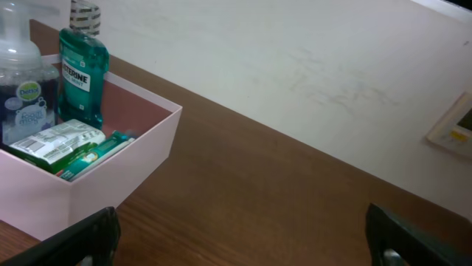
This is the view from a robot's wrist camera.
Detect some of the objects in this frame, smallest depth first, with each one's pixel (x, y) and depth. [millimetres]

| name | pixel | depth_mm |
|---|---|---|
| pink box | [35, 201] | 192 |
| soap pump bottle | [29, 86] | 256 |
| green and white package | [52, 149] | 273 |
| green mouthwash bottle | [85, 60] | 299 |
| green and white package | [117, 141] | 337 |
| white wall-mounted device | [453, 132] | 527 |

